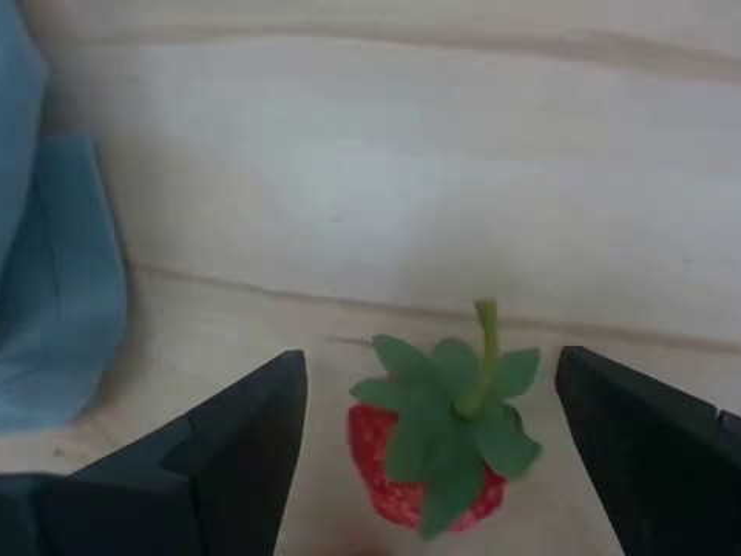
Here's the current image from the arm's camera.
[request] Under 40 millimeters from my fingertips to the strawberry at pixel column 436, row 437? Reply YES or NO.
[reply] YES
